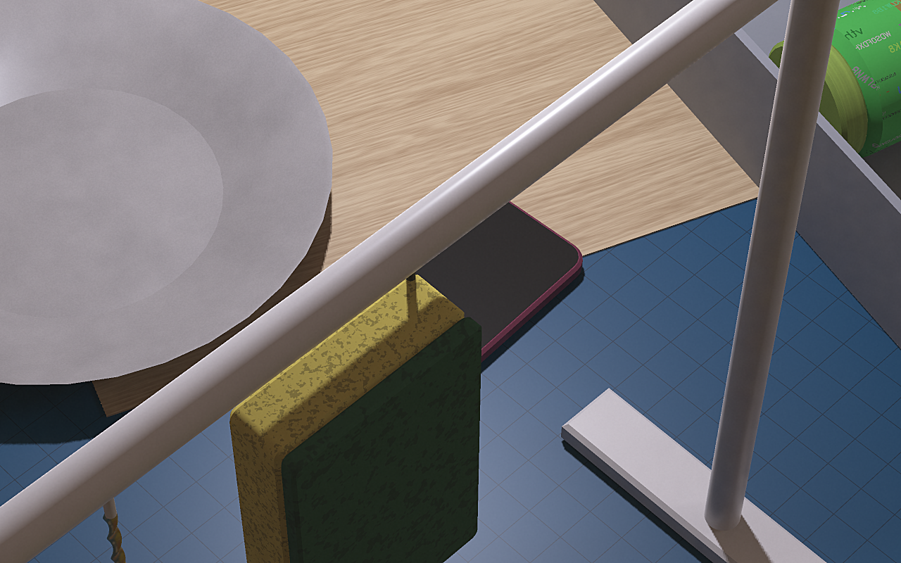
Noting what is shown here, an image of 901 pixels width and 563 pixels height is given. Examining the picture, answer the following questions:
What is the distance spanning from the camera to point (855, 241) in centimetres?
106.2

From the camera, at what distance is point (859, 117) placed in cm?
108.5

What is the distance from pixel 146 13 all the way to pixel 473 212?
0.545 meters

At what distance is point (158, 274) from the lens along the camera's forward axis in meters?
1.084

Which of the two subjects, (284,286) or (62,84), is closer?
(284,286)

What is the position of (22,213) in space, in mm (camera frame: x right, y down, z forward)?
(-201, -32, 1106)

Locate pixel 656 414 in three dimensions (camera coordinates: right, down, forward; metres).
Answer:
(0.091, 0.059, 1.043)

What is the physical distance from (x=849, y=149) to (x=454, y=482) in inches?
15.53

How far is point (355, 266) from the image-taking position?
0.640m

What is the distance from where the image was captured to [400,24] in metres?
1.191

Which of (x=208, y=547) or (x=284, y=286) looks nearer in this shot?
(x=208, y=547)

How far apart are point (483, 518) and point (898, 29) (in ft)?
0.996

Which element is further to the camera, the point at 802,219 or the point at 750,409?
the point at 802,219

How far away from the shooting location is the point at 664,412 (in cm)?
104.4

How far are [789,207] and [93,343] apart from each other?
360 millimetres

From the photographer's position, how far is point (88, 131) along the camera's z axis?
3.736 ft

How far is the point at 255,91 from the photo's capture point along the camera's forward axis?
113.9 cm
